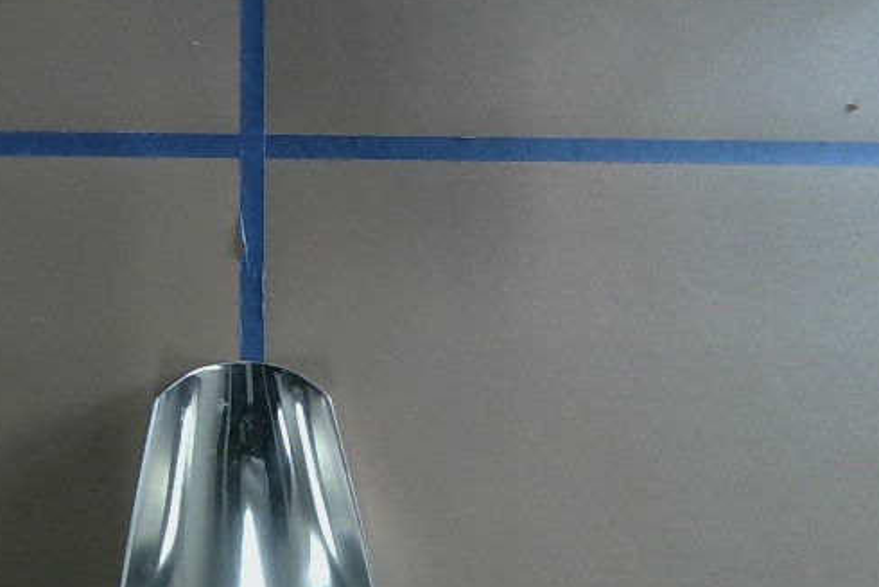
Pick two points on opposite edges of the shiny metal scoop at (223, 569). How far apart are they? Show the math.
True span ≈ 9.3 cm
Edges: (124, 569), (368, 569)
Apparent span = 368 - 124 = 244 px
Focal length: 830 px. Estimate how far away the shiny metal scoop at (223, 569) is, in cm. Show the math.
Depth = focal length · true span / apparent span = 830 · 9.3 / 244 = 31.6 cm
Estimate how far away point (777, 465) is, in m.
0.358
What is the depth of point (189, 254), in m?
0.339
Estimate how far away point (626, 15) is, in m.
0.346
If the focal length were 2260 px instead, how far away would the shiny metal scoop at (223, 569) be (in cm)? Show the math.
Depth = focal length · true span / apparent span = 2260 · 9.3 / 244 = 86.1 cm
